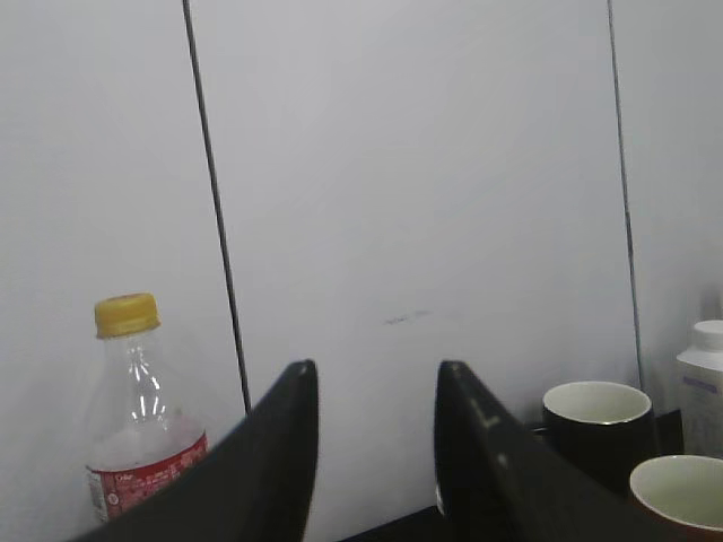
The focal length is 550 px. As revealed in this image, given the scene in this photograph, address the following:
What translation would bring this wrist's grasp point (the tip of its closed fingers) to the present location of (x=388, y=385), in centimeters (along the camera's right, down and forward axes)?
(2.0, 7.7, 34.8)

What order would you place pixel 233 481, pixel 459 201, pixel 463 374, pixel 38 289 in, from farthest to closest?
pixel 459 201
pixel 38 289
pixel 463 374
pixel 233 481

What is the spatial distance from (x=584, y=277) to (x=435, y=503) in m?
0.257

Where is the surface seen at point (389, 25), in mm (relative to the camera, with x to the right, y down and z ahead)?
(22, -184, 452)

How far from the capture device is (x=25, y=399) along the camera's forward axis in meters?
0.352

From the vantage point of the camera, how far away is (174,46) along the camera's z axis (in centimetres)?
38.6

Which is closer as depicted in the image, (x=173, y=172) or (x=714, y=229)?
(x=173, y=172)

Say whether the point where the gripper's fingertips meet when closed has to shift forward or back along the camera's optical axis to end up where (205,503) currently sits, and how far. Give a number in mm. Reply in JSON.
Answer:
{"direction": "back", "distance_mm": 52}

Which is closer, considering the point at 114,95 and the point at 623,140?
the point at 114,95

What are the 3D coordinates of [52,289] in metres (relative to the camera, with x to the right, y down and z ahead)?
(-0.197, 0.024, 0.357)

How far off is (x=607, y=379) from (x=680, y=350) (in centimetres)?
10.6

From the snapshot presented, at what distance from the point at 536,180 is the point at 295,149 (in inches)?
9.26

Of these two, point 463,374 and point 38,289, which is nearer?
point 463,374

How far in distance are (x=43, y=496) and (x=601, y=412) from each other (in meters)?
0.419

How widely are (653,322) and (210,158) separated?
47.8cm

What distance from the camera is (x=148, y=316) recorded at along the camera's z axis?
0.312 meters

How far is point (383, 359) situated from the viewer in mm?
465

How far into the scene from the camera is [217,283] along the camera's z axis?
0.401 m

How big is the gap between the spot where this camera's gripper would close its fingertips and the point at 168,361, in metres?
0.305

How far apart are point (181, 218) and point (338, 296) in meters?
0.134

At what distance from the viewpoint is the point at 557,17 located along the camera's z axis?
0.522 metres

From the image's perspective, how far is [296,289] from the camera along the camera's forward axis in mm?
429

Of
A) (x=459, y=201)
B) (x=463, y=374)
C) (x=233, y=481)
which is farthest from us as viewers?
(x=459, y=201)

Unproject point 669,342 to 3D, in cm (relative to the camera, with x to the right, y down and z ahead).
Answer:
(32.9, 9.7, 60.0)

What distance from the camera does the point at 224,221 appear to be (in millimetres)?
402

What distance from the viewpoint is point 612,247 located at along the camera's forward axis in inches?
22.21

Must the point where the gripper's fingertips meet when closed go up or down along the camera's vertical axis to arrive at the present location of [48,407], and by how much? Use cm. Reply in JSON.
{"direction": "down", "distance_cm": 6.3}
